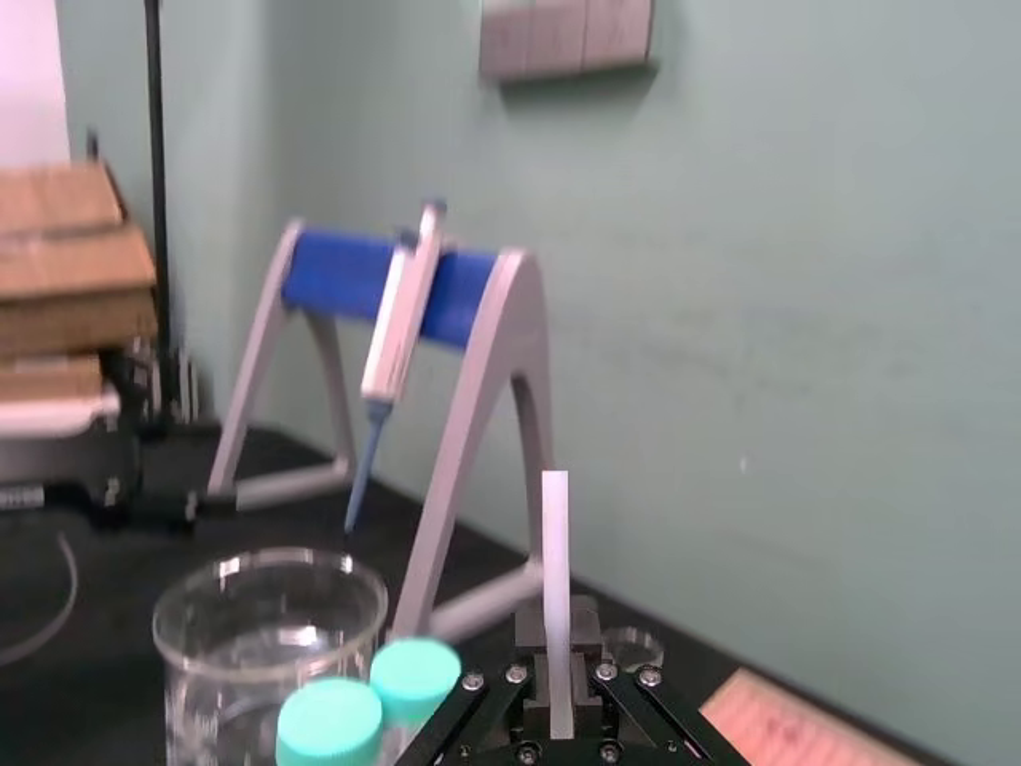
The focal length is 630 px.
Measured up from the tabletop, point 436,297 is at 232mm.
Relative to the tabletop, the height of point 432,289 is 236mm.
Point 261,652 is 82mm above the tabletop.
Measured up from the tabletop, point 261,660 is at 81mm.
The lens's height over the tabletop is 284mm.
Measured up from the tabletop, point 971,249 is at 311mm.
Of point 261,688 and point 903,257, point 903,257 is higher.
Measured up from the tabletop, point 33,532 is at 0mm.
